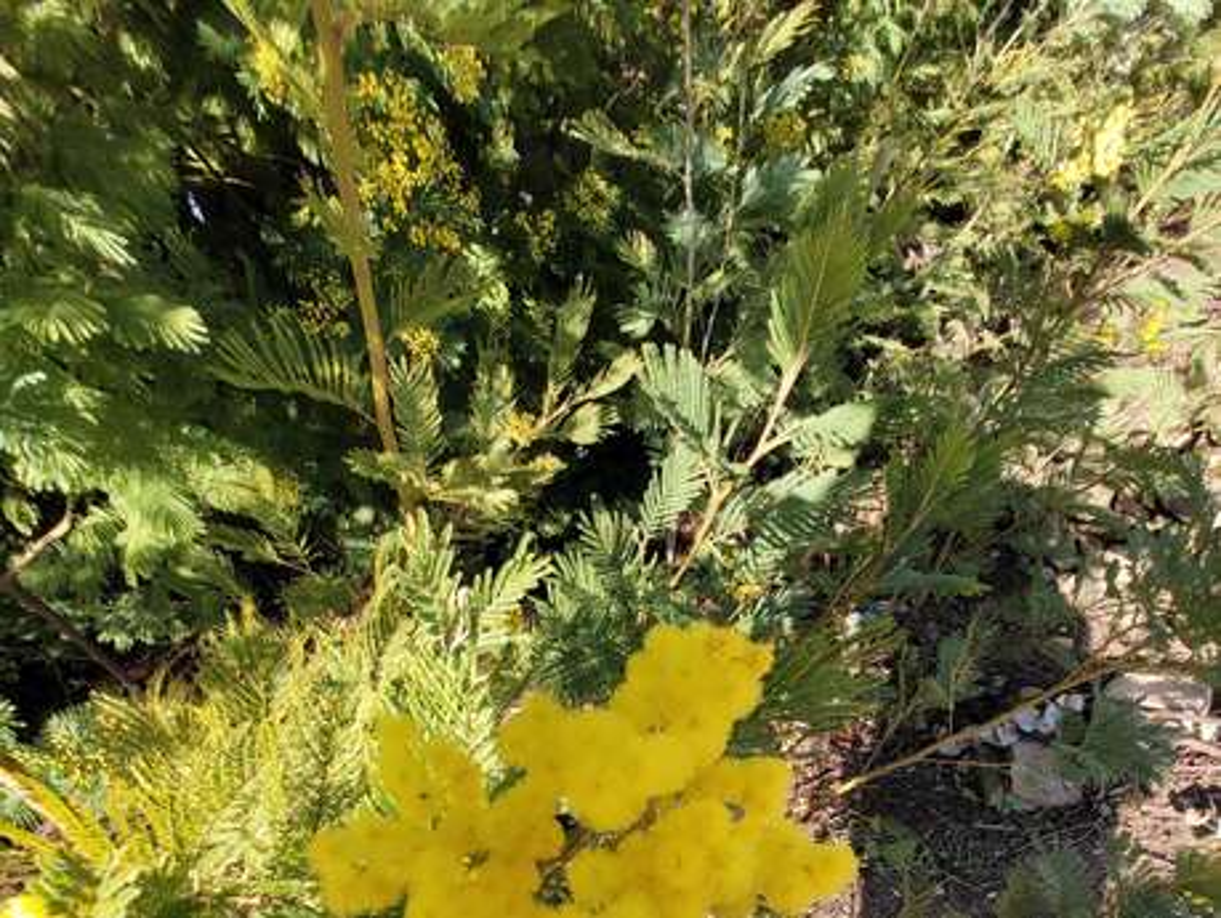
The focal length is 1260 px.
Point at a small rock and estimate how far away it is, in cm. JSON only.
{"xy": [1163, 693], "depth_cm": 139.8}
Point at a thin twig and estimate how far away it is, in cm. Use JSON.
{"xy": [985, 725], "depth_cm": 115.8}
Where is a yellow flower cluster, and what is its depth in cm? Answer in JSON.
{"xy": [410, 163], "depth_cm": 106.9}
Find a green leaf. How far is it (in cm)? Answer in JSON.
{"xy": [815, 288], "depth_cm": 75.3}
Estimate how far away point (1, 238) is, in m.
0.86
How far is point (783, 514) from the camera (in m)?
0.93
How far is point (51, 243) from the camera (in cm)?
88.0
